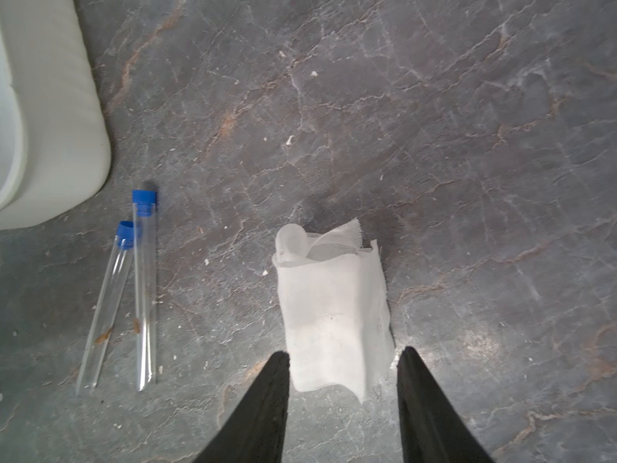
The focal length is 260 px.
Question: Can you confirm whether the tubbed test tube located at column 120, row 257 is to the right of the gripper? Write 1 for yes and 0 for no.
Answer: 0

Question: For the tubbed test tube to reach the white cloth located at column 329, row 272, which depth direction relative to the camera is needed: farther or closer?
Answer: closer

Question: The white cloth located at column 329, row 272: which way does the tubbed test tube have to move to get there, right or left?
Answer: right

